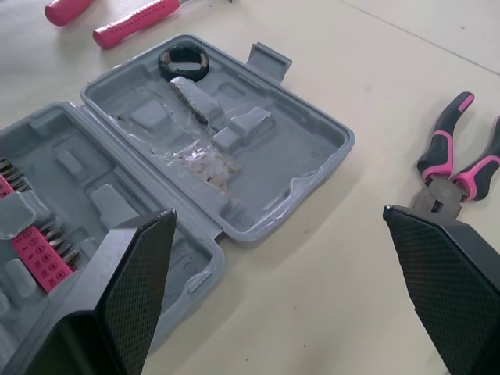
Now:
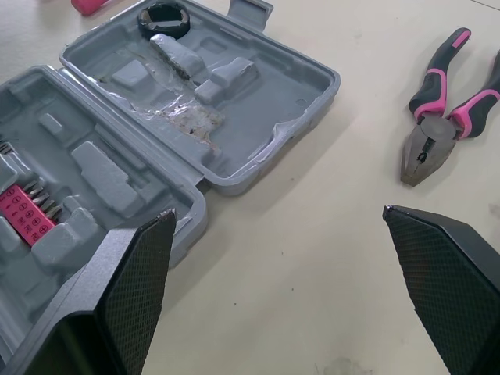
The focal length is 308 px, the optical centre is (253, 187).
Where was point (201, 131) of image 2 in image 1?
[218, 179]
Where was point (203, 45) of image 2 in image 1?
[221, 90]
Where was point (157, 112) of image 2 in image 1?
[174, 155]
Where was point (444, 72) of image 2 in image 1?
[451, 135]
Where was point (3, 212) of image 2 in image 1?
[19, 255]
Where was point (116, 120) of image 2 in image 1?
[135, 164]
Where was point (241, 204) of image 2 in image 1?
[256, 256]
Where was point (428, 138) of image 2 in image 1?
[436, 201]
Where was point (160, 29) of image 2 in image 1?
[181, 72]
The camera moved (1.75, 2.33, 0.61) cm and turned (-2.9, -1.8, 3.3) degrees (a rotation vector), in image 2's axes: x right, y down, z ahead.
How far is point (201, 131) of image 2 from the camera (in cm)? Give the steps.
Same point in image 1: (218, 179)
Lens distortion: small
With the camera's turn undone = (218, 179) rotated by (2.9, 1.8, -3.3) degrees = (227, 165)
Disparity in y = 165 - 131 = 34 px
Pixels from centre = 165 - 187 = -22 px
Depth = (focal length * move down - pixels from centre * move ahead) / disparity = (308 * 2.33 - (-22) * 0.61) / 34 = (717.64 - (-13.42)) / 34 = 731.06 / 34 = 21.5 cm
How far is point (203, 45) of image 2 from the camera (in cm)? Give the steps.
Same point in image 1: (221, 90)
Lens distortion: small
With the camera's turn undone = (221, 90) rotated by (2.9, 1.8, -3.3) degrees = (224, 75)
Disparity in y = 75 - 45 = 30 px
Pixels from centre = 75 - 187 = -112 px
Depth = (focal length * move down - pixels from centre * move ahead) / disparity = (308 * 2.33 - (-112) * 0.61) / 30 = (717.64 - (-68.32)) / 30 = 785.96 / 30 = 26.2 cm
